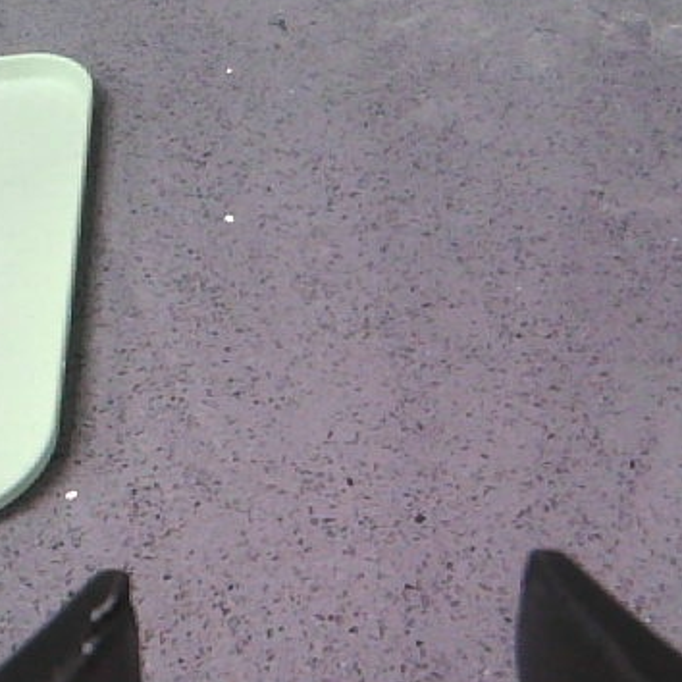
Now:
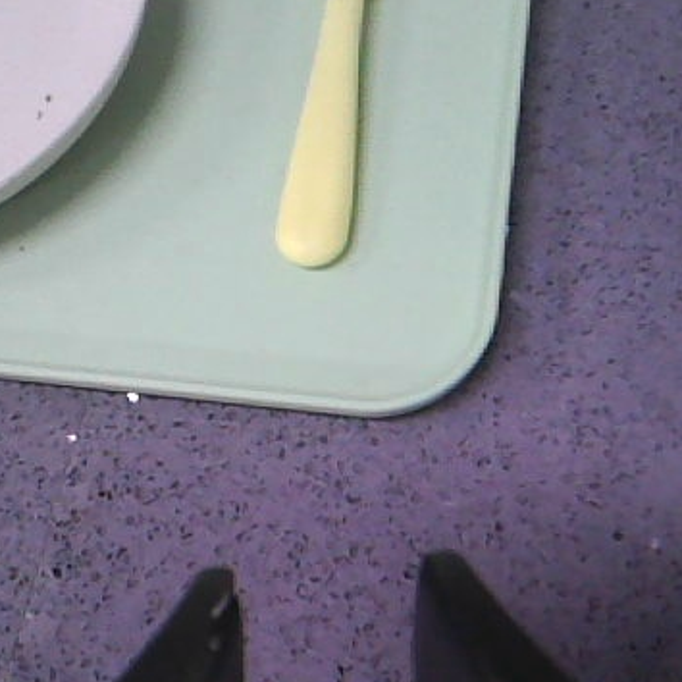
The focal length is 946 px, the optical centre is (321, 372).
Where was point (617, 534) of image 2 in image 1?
[166, 576]
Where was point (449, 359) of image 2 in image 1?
[21, 468]
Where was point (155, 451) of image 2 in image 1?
out of view
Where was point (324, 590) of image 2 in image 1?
out of view
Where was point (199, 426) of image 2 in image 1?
out of view
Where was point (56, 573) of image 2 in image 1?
out of view
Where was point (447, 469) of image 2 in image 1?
[27, 557]
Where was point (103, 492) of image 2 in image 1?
out of view
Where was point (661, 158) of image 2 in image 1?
[192, 303]
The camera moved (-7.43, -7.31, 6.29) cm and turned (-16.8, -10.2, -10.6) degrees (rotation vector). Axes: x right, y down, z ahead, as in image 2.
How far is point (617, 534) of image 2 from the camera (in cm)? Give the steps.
Match in image 1: (166, 576)
Lens distortion: small
Without the rotation = (166, 576) rotated by (16.8, 10.2, 10.6) degrees = (329, 280)
Parallax in x = 329 - 617 = -288 px
Pixels from centre = 329 - 321 = 8 px
Depth = (focal length * move right - pixels from centre * move ahead) / parallax = (946 * (-7.43) - 8 * 6.29) / (-288) = (-7028.78 - 50.32) / (-288) = -7079.1 / (-288) = 24.6 cm
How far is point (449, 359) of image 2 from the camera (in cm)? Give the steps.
Match in image 1: (21, 468)
Lens distortion: small
Without the rotation = (21, 468) rotated by (16.8, 10.2, 10.6) degrees = (208, 150)
Parallax in x = 208 - 449 = -241 px
Pixels from centre = 208 - 321 = -113 px
Depth = (focal length * move right - pixels from centre * move ahead) / parallax = (946 * (-7.43) - (-113) * 6.29) / (-241) = (-7028.78 - (-710.77)) / (-241) = -6318.01 / (-241) = 26.2 cm
